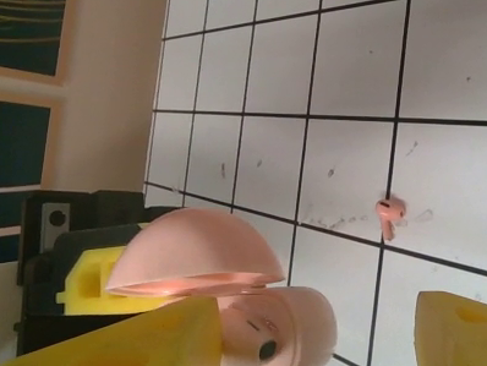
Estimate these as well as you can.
After a quarter turn clockwise of the image, which of the small pink earbud at (392, 209) or the tile at (468, 43) lies closer to the left edge?
Answer:
The small pink earbud.
If the camera pans left, will the small pink earbud at (392, 209) drift toward the middle of the frame?
Answer:
No.
In a mirrored, selfie-style preview of this shot, which way from the small pink earbud at (392, 209) is the tile at (468, 43): left or right?
Answer:
Left.
After turning the picture upside down, would the small pink earbud at (392, 209) end up nearer the top edge than the tile at (468, 43)?
Answer:
Yes.
Relative to the tile at (468, 43), is a rightward gripper move in the camera view a move toward or away from it?
Answer:
Toward.
